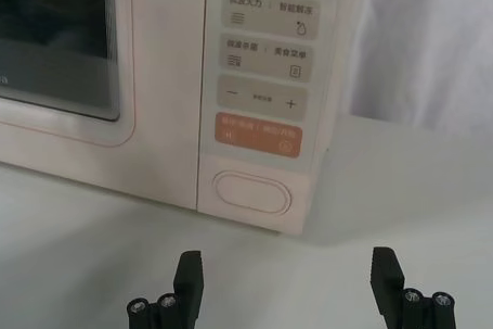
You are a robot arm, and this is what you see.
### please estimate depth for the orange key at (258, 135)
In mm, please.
285mm

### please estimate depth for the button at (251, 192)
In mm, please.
305mm

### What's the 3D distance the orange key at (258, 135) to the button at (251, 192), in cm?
4.7cm

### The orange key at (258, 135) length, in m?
0.058m

